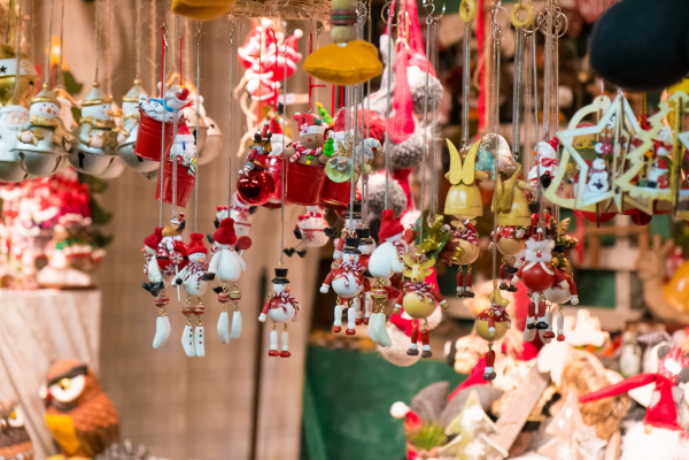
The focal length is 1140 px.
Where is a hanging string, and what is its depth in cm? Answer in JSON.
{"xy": [198, 120], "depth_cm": 87.1}
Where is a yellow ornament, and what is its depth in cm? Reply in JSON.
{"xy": [345, 63], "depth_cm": 70.5}
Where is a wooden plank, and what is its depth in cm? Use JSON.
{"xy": [519, 408], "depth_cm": 108.5}
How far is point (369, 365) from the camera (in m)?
1.349
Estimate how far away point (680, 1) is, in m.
0.646
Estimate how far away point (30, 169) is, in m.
0.913
